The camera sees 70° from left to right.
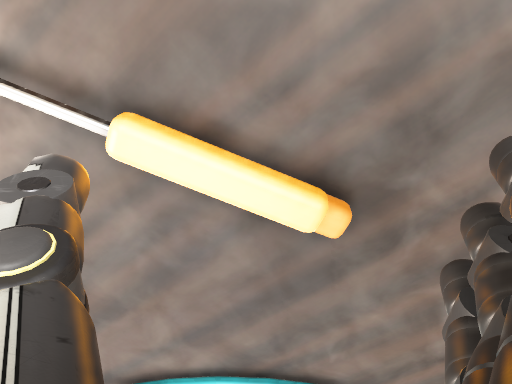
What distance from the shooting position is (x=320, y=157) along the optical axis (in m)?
0.21

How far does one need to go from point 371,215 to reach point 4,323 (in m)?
0.20

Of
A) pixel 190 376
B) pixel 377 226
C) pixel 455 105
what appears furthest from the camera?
pixel 190 376

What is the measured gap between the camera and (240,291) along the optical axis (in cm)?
26.9

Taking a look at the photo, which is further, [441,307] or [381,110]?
[441,307]

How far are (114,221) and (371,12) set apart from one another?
7.72 inches

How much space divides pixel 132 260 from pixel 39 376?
0.659 ft

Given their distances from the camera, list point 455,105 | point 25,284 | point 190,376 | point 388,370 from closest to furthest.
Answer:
point 25,284 < point 455,105 < point 388,370 < point 190,376

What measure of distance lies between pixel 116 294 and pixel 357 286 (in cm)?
17.9

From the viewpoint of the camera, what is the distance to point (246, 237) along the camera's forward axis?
0.803 feet

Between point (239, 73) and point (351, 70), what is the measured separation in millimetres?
58

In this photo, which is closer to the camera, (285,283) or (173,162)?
(173,162)

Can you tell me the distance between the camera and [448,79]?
0.19 m

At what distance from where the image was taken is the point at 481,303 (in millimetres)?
114

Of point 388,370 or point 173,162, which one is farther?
point 388,370

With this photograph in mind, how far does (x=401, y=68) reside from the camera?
0.610ft

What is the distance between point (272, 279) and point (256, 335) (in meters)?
0.06

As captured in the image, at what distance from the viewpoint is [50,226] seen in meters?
0.11

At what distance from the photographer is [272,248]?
0.25m

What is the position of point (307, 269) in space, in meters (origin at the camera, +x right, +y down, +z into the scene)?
(0.036, 0.053, 0.254)

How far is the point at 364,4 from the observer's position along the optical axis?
17.3 centimetres

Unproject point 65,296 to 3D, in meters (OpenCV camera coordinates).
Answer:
(-0.046, 0.025, 0.089)

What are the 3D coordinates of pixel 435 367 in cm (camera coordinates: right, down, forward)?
(14.3, 14.0, 29.3)
